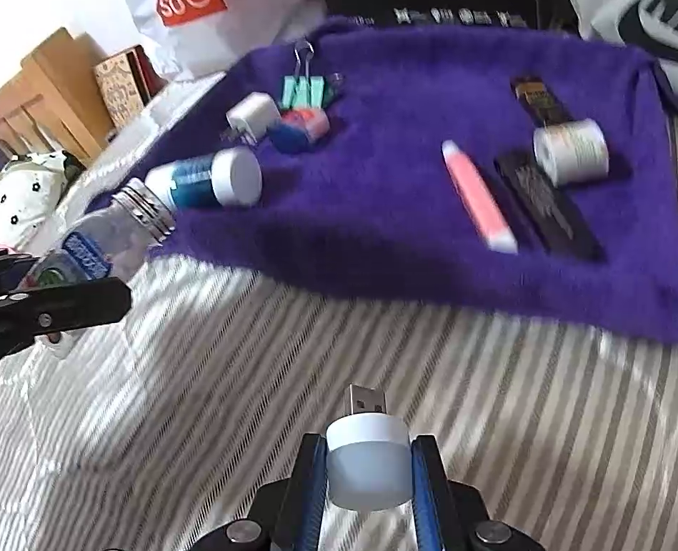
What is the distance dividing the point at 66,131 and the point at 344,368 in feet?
3.69

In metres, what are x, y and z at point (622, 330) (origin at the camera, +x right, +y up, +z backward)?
(0.107, -0.018, -0.141)

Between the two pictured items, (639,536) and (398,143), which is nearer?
(639,536)

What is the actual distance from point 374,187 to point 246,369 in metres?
0.12

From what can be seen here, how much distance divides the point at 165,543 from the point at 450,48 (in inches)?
13.92

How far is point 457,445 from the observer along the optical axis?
0.504ft

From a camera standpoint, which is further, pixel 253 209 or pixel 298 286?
pixel 253 209

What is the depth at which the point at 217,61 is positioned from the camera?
0.44 metres

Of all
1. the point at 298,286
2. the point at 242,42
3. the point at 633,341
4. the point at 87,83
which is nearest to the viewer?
the point at 633,341

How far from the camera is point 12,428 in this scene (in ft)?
0.81

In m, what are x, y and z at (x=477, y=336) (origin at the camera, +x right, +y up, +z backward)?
(0.058, -0.025, -0.178)

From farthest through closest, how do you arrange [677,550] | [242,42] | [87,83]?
[87,83] > [242,42] > [677,550]

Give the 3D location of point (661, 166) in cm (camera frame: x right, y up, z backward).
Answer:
(14.6, 5.6, -16.0)

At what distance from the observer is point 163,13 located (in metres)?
0.38

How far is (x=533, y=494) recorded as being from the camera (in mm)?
133

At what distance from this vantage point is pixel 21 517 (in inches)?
7.74

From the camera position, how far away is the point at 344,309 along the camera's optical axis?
8.20 inches

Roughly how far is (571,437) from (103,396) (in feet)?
0.80

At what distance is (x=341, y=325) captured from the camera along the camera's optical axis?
0.671ft

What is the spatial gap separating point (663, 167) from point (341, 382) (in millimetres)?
180

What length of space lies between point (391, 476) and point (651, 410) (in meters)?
0.11

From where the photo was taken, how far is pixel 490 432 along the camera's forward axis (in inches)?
6.02

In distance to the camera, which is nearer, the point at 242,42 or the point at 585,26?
the point at 585,26
